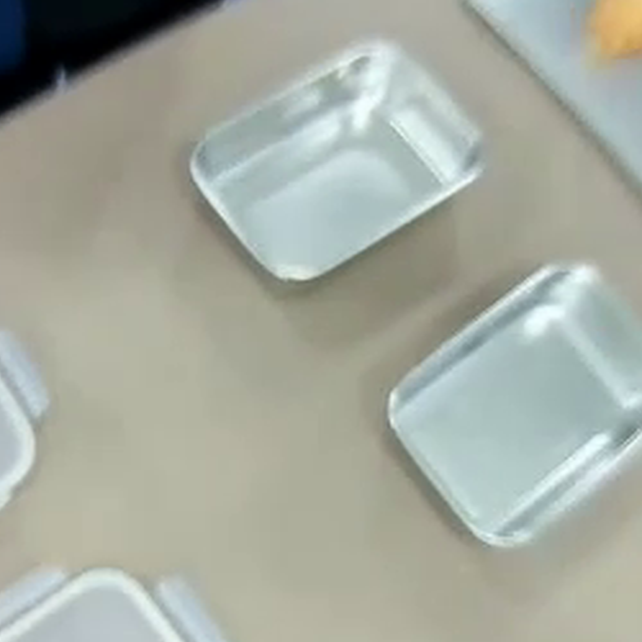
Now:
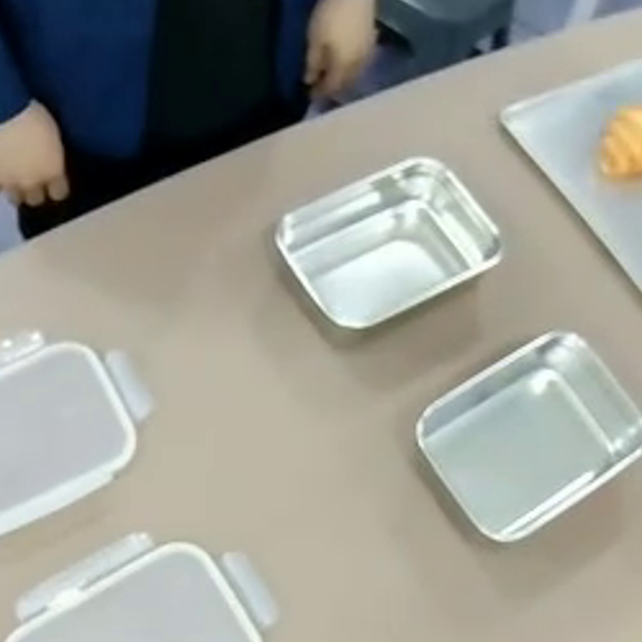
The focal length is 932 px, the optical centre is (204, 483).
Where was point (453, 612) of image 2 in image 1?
[444, 627]
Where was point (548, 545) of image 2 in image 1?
[555, 532]
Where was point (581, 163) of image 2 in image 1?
[567, 42]
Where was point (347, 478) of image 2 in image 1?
[304, 469]
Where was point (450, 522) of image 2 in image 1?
[435, 514]
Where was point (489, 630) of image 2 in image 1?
out of view
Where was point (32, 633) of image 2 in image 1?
out of view
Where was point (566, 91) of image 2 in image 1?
out of view
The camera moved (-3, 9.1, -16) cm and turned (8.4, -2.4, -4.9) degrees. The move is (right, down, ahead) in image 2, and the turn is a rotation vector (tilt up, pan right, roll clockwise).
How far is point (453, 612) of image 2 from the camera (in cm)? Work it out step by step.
In image 1: (444, 627)
Lens distortion: too large to triangulate
Estimated depth ≈ 72.8 cm
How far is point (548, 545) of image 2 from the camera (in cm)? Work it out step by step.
In image 1: (555, 532)
Lens distortion: too large to triangulate
Estimated depth ≈ 74.7 cm
